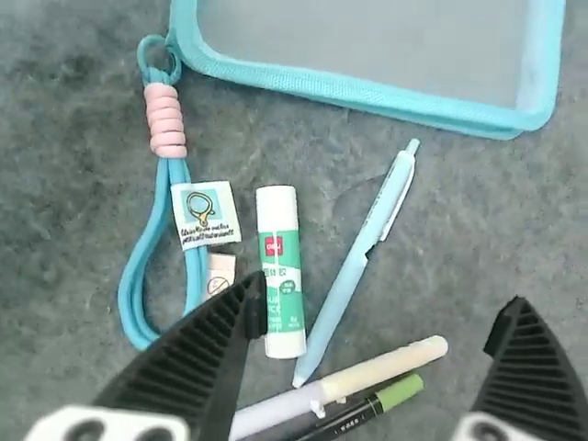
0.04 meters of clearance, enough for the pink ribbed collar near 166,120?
yes
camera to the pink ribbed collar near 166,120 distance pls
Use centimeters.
18.8 centimeters
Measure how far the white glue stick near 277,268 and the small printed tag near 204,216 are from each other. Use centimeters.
4.2 centimeters
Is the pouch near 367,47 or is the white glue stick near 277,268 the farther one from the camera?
the pouch
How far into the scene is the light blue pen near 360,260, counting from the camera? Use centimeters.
21.4 centimeters
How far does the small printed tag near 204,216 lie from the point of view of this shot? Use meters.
0.189 meters
